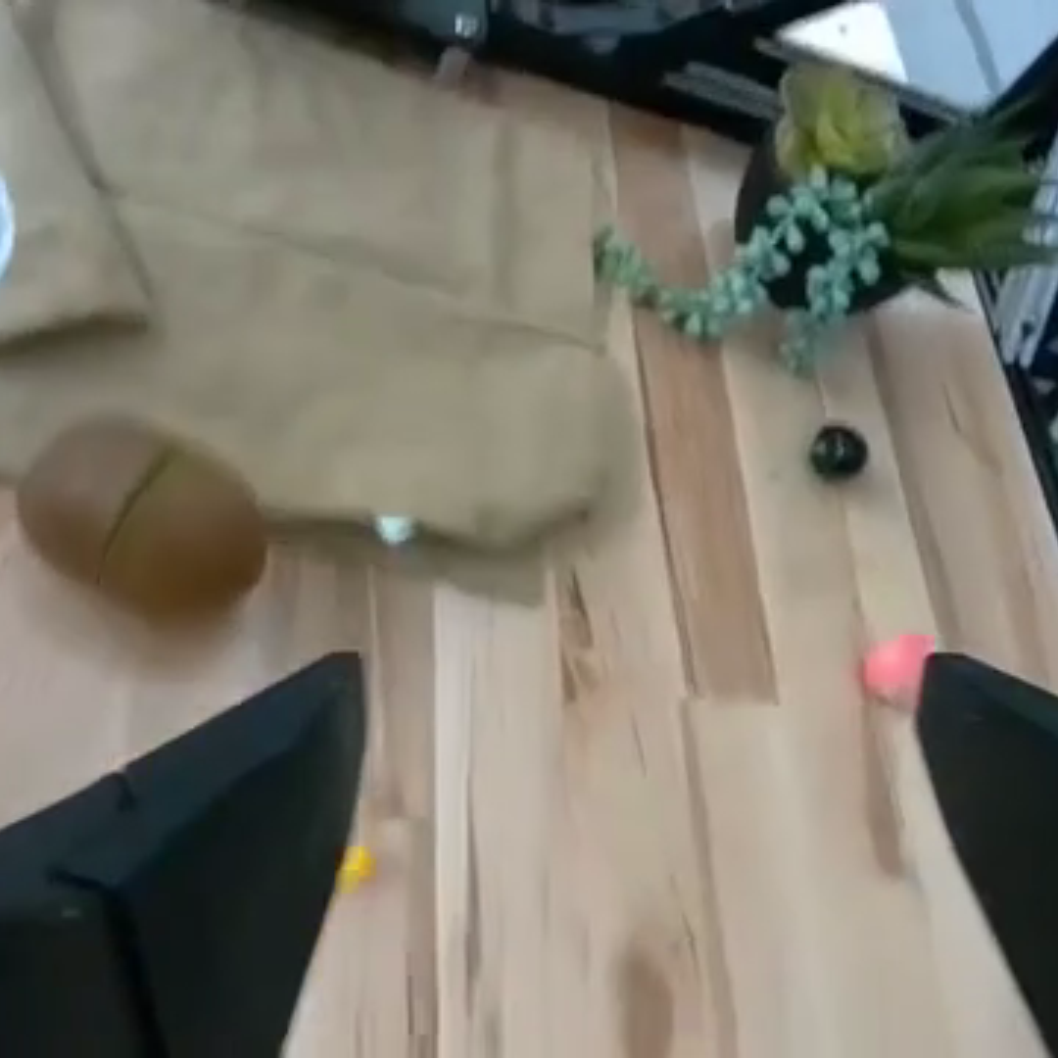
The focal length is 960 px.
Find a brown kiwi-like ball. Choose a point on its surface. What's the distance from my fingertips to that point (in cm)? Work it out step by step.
Where the fingertips would meet: pixel (663, 704), depth ≈ 11.0 cm
Brown kiwi-like ball: pixel (136, 509), depth ≈ 24.7 cm
Forward = object depth − fingertip depth = 24.7 − 11.0 = 13.7 cm
Right of the fingertips ≈ -12.4 cm
Down from the fingertips ≈ -2.6 cm
Total distance = √(forward² + right² + down²) = √(13.7² + (-12.4)² + (-2.6)²) = 18.7 cm
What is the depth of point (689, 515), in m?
0.375
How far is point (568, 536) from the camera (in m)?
0.347
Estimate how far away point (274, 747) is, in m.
0.079
